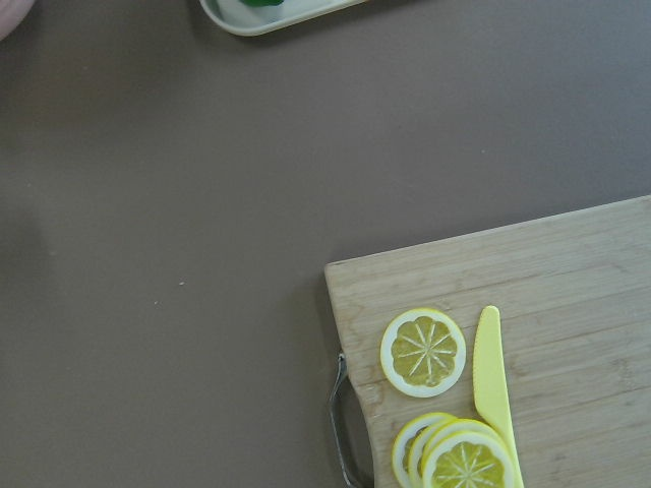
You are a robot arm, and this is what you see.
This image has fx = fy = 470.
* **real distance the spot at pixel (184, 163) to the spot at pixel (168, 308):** 10.4 centimetres
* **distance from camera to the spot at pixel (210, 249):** 33.5 centimetres
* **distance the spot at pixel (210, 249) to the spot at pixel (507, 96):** 25.1 centimetres
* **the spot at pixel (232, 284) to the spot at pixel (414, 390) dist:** 14.3 centimetres
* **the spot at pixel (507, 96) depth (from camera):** 36.2 centimetres
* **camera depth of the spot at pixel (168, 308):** 32.9 centimetres
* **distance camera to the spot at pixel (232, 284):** 33.3 centimetres
